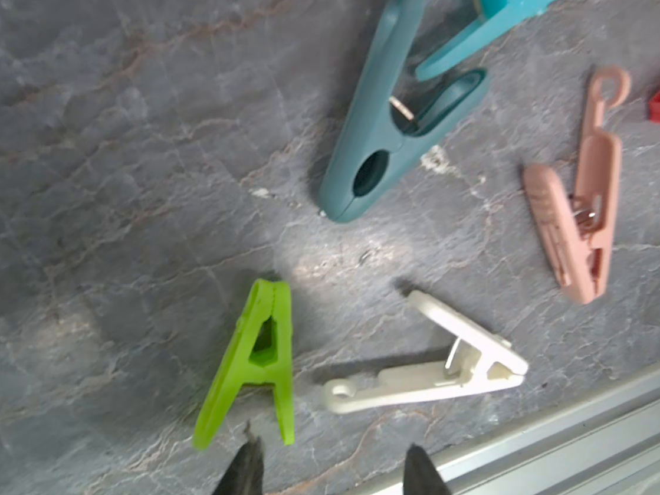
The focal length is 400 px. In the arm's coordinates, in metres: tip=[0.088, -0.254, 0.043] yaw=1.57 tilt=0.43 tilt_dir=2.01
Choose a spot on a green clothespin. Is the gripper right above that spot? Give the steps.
Green clothespin: pixel (258, 352)
Where the gripper would land: (293, 388)
Error right in the image ≈ -0.009 m
Error up in the image ≈ 0.011 m
Image right, in the arm's axes = (cos(yaw), sin(yaw)) = (cos(1.57), sin(1.57)) = (0.001, 1.000)
Image up, in the arm's axes = (-sin(yaw), cos(yaw)) = (-1.000, 0.001)
Move = error right × image right + error up × image up = -0.009 × (0.001, 1.000) + 0.011 × (-1.000, 0.001) = (-0.011, -0.009) m
Goal = tip + move = (0.088, -0.254) + (-0.011, -0.009) = (0.077, -0.263) m
Distance to move = √((-0.011)² + (-0.009)²) = 0.014 m
Lined up (within 0.02 m)? 0.014 < 0.02, so yes
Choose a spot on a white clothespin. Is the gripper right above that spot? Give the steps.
White clothespin: pixel (482, 367)
Where the gripper would land: (293, 388)
Error right in the image ≈ 0.064 m
Error up in the image ≈ -0.003 m
Image right, in the arm's axes = (cos(yaw), sin(yaw)) = (cos(1.57), sin(1.57)) = (0.001, 1.000)
Image up, in the arm's axes = (-sin(yaw), cos(yaw)) = (-1.000, 0.001)
Move = error right × image right + error up × image up = 0.064 × (0.001, 1.000) + (-0.003) × (-1.000, 0.001) = (0.003, 0.064) m
Goal = tip + move = (0.088, -0.254) + (0.003, 0.064) = (0.091, -0.190) m
Distance to move = √(0.003² + 0.064²) = 0.064 m
Lined up (within 0.02 m)? 0.064 ≥ 0.02, so no
